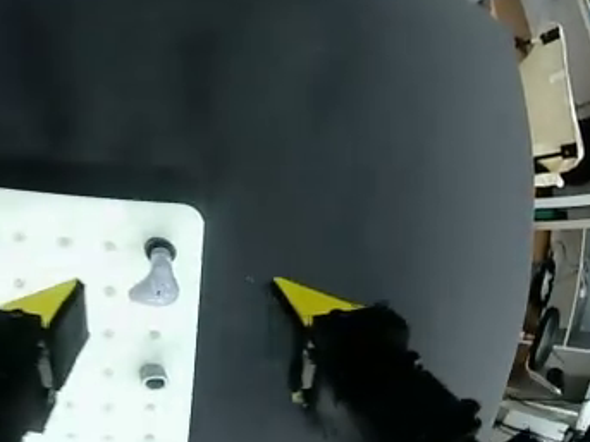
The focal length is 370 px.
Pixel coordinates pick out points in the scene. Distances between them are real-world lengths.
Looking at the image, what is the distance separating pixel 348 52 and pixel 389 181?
79 mm

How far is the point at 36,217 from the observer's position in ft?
0.380

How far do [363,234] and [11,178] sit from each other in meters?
0.179

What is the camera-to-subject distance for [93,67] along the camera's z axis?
0.420 feet

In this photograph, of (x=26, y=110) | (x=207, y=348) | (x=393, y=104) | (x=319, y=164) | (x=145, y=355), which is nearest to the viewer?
(x=26, y=110)

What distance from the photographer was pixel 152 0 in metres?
0.139

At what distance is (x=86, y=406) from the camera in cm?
12.9

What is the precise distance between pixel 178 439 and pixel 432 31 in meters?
0.313

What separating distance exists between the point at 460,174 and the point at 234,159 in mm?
180

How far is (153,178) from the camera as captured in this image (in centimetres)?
14.5

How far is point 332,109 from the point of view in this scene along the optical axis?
0.191 m

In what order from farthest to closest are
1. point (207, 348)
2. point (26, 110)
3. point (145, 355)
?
point (207, 348) → point (145, 355) → point (26, 110)

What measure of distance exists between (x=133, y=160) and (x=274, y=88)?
0.078 metres

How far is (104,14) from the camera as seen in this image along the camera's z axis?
0.128 meters

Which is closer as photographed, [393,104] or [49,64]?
[49,64]

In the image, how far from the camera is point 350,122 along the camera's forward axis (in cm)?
19.8

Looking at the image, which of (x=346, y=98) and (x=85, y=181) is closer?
(x=85, y=181)

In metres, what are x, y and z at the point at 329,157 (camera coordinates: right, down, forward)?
(0.019, -0.033, 0.190)

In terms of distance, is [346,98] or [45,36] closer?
[45,36]

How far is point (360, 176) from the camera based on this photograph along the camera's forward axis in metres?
0.202

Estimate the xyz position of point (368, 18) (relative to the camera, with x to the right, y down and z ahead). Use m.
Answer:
(0.055, -0.126, 0.208)

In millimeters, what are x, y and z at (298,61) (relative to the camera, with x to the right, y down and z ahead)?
(5, -83, 180)

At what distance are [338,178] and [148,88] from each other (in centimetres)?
10.7
